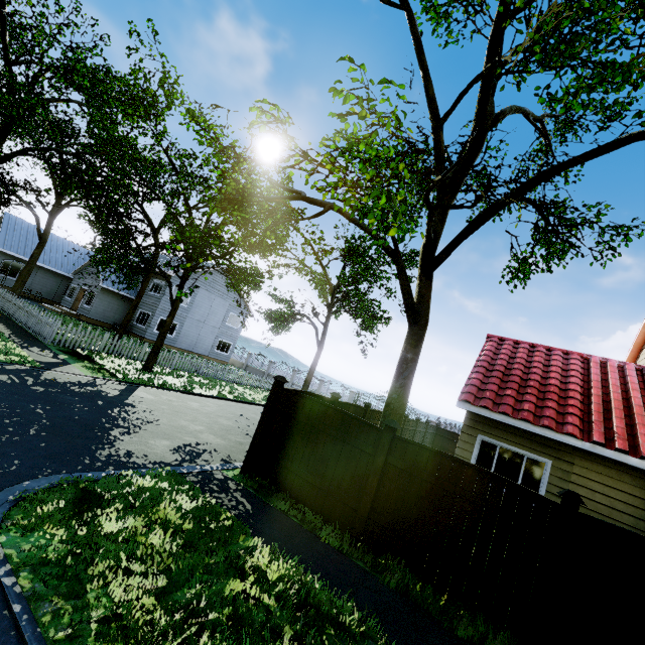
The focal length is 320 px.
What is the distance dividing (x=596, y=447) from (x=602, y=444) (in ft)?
1.79

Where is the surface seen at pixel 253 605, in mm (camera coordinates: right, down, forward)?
(-789, 3229, 3684)

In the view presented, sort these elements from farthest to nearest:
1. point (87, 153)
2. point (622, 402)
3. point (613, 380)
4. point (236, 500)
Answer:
point (87, 153), point (613, 380), point (622, 402), point (236, 500)

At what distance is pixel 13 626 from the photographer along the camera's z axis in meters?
2.61

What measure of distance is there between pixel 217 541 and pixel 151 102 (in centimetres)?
1200

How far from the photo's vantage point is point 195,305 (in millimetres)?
30609

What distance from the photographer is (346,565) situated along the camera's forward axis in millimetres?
5129

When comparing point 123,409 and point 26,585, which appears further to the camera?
point 123,409

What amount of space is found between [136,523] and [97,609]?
132 centimetres

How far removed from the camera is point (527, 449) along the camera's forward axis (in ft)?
32.0

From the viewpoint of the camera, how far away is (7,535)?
3449mm

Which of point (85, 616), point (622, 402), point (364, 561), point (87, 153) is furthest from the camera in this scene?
point (87, 153)

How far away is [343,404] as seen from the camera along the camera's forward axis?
419 inches

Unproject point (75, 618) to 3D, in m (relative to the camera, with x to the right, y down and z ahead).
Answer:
(-2.19, 2.61, 2.85)

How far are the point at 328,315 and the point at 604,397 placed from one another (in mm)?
18058

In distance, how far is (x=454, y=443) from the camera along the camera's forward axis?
23953mm

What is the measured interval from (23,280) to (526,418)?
103 ft

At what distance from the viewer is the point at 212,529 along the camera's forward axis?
485 centimetres

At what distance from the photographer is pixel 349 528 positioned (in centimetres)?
599

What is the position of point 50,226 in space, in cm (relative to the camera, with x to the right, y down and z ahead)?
(-2028, -719, 2408)

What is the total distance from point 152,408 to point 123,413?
4.84ft

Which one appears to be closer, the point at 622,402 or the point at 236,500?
the point at 236,500

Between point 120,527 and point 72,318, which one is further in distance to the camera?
point 72,318
